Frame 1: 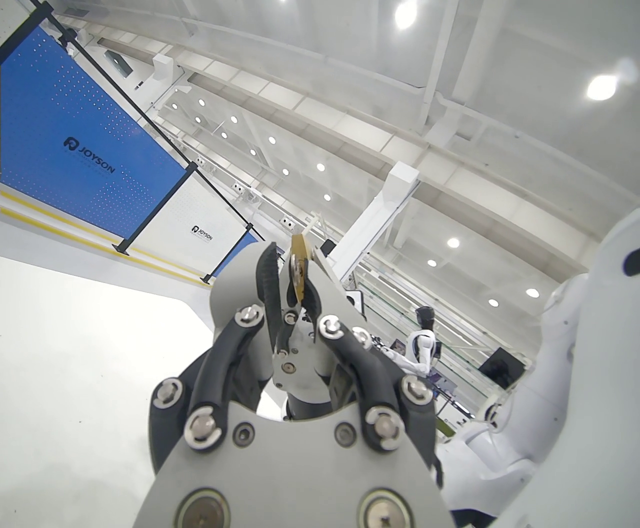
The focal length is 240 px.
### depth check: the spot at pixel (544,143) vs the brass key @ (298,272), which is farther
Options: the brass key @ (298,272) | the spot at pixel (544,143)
the spot at pixel (544,143)

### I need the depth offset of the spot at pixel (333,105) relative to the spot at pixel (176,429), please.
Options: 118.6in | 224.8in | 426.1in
224.8in

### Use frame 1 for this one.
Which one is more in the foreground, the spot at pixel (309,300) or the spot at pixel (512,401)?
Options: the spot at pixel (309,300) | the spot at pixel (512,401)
the spot at pixel (309,300)

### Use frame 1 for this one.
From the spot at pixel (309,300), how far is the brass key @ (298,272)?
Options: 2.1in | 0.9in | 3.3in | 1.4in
0.9in

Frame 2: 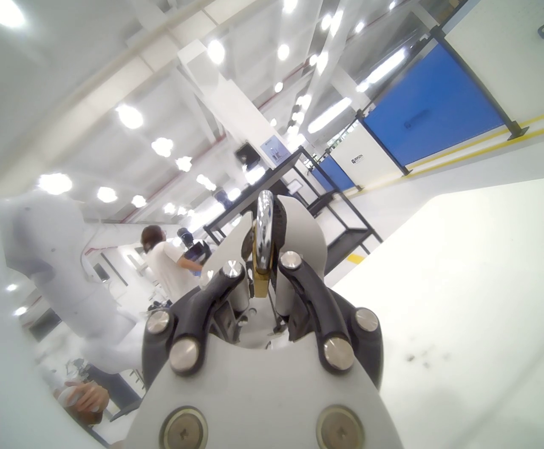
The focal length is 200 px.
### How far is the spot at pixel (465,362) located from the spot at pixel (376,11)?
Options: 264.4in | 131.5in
264.4in

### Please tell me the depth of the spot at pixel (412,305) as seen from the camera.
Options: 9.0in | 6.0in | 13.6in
13.6in

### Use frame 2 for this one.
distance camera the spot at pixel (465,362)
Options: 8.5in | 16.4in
8.5in

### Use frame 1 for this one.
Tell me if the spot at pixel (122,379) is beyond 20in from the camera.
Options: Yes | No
No

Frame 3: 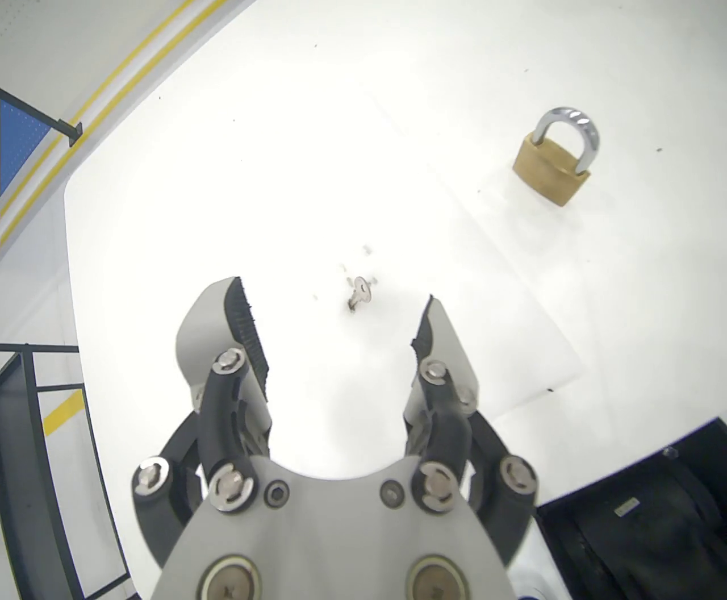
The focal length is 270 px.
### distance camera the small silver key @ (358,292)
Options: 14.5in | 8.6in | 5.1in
8.6in

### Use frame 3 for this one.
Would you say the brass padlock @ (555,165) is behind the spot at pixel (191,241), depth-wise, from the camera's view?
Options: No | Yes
No

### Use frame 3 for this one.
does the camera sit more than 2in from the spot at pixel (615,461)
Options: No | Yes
Yes

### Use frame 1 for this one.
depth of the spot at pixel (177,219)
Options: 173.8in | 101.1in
101.1in

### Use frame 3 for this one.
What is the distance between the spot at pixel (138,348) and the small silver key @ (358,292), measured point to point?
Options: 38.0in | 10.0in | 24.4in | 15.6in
10.0in

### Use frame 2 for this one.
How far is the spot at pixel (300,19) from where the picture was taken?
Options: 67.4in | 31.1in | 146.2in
146.2in

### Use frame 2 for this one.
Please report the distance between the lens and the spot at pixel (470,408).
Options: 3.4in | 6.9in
6.9in

